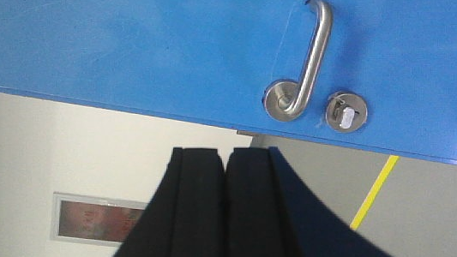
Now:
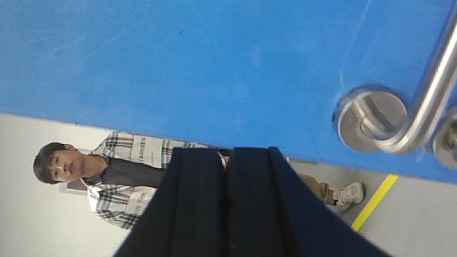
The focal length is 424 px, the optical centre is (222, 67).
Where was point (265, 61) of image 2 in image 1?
[220, 64]
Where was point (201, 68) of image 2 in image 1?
[182, 69]
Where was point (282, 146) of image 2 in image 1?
[233, 120]
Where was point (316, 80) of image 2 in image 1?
[252, 76]
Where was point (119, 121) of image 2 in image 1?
[130, 104]
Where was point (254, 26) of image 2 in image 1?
[213, 44]
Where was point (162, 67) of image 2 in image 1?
[158, 68]
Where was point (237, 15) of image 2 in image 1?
[203, 37]
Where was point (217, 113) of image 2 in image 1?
[192, 98]
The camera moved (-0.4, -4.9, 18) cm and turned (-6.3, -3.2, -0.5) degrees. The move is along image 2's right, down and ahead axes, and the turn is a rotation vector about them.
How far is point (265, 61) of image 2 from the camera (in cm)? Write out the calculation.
In image 1: (220, 64)
Lens distortion: small
Corrected for the turn = (220, 64) rotated by (6.3, 3.2, 0.5) degrees = (244, 17)
Disparity in y = 17 - 61 = -44 px
Pixels from centre = 17 - 67 = -50 px
Depth = (focal length × move down - pixels from centre × move ahead) / disparity = (424 × (-4.9) - (-50) × 18) / (-44) = (-2077.6 - (-900)) / (-44) = -1177.6 / (-44) = 26.8 cm
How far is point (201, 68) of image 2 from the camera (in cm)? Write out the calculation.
In image 1: (182, 69)
Lens distortion: small
Corrected for the turn = (182, 69) rotated by (6.3, 3.2, 0.5) degrees = (206, 22)
Disparity in y = 22 - 68 = -46 px
Pixels from centre = 22 - 67 = -45 px
Depth = (focal length × move down - pixels from centre × move ahead) / disparity = (424 × (-4.9) - (-45) × 18) / (-46) = (-2077.6 - (-810)) / (-46) = -1267.6 / (-46) = 27.6 cm
